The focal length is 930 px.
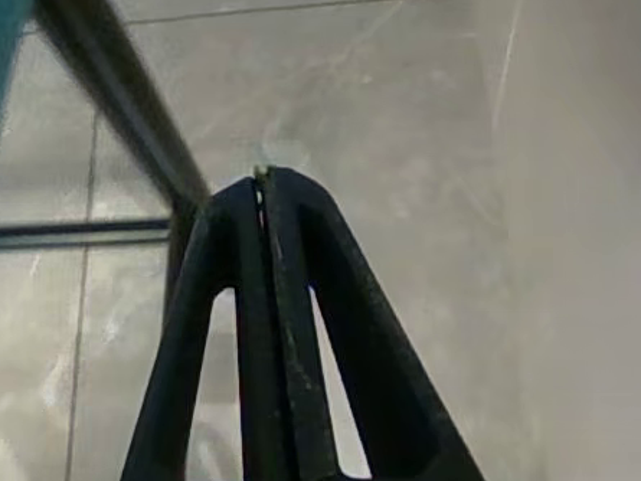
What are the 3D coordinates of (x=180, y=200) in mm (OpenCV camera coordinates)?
(-98, -27, 635)

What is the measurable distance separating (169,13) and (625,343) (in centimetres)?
66.3

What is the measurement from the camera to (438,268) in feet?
2.611

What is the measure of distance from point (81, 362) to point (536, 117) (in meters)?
0.417

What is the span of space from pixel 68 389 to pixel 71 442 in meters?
0.046

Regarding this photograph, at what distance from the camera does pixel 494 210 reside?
0.819m

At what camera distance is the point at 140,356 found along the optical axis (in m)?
0.772

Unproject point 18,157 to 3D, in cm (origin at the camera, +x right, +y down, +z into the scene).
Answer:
(-29.5, -8.1, 87.3)

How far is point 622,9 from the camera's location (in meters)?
0.395

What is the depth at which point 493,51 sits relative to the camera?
0.735 metres

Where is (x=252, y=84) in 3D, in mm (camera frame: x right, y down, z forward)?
(-68, -151, 897)

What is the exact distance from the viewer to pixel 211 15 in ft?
3.087

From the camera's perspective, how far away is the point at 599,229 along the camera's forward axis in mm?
451

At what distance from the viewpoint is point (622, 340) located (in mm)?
422

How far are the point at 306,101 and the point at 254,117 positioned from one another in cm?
5.1

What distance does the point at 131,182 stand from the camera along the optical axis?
2.796ft
